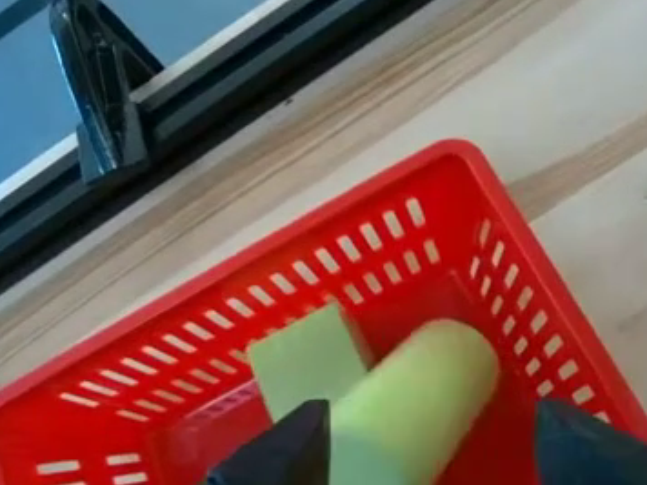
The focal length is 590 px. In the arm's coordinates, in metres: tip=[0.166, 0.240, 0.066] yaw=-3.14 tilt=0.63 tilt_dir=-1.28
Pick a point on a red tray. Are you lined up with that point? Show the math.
Red tray: pixel (128, 387)
Where the gripper would land if lowered straight down: (462, 443)
Offset right in the image: about -0.101 m
Offset up in the image: about 0.017 m
Image right, in the arm's axes = (cos(yaw), sin(yaw)) = (cos(-3.14), sin(-3.14)) = (-1.000, -0.002)
Image up, in the arm's axes = (-sin(yaw), cos(yaw)) = (0.002, -1.000)
Move = offset right * image right + offset up * image up = -0.101 * (-1.000, -0.002) + 0.017 * (0.002, -1.000) = (0.101, -0.017) m
New position = tip + move = (0.166, 0.240) + (0.101, -0.017) = (0.267, 0.223) m
Length of the move = sqrt(0.101^2 + (-0.017)^2) = 0.102 m
Lined up (within 0.02 m)? 0.102 >= 0.02, so no
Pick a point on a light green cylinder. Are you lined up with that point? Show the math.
Light green cylinder: pixel (409, 422)
Where the gripper would land if lowered straight down: (462, 443)
Offset right in the image: about -0.011 m
Offset up in the image: about 0.004 m
Image right, in the arm's axes = (cos(yaw), sin(yaw)) = (cos(-3.14), sin(-3.14)) = (-1.000, -0.002)
Image up, in the arm's axes = (-sin(yaw), cos(yaw)) = (0.002, -1.000)
Move = offset right * image right + offset up * image up = -0.011 * (-1.000, -0.002) + 0.004 * (0.002, -1.000) = (0.011, -0.004) m
New position = tip + move = (0.166, 0.240) + (0.011, -0.004) = (0.177, 0.236) m
Length of the move = sqrt(0.011^2 + (-0.004)^2) = 0.012 m
Lined up (within 0.02 m)? 0.012 < 0.02, so yes
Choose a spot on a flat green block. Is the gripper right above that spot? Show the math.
Flat green block: pixel (300, 358)
Where the gripper would land if lowered straight down: (462, 443)
Offset right in the image: about -0.045 m
Offset up in the image: about 0.024 m
Image right, in the arm's axes = (cos(yaw), sin(yaw)) = (cos(-3.14), sin(-3.14)) = (-1.000, -0.002)
Image up, in the arm's axes = (-sin(yaw), cos(yaw)) = (0.002, -1.000)
Move = offset right * image right + offset up * image up = -0.045 * (-1.000, -0.002) + 0.024 * (0.002, -1.000) = (0.045, -0.024) m
New position = tip + move = (0.166, 0.240) + (0.045, -0.024) = (0.211, 0.216) m
Length of the move = sqrt(0.045^2 + (-0.024)^2) = 0.051 m
Lined up (within 0.02 m)? 0.051 >= 0.02, so no
